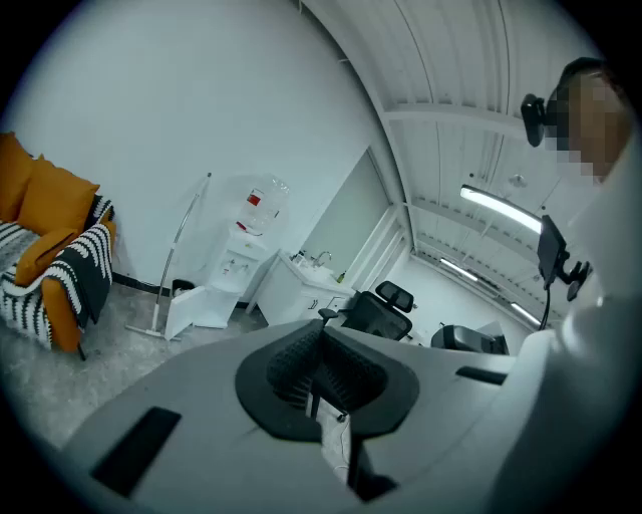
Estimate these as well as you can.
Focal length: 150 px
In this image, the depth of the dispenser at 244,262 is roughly 1.0 m.
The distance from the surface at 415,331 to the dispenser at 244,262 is 5.4 m.
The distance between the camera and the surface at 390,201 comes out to 2.9 m.
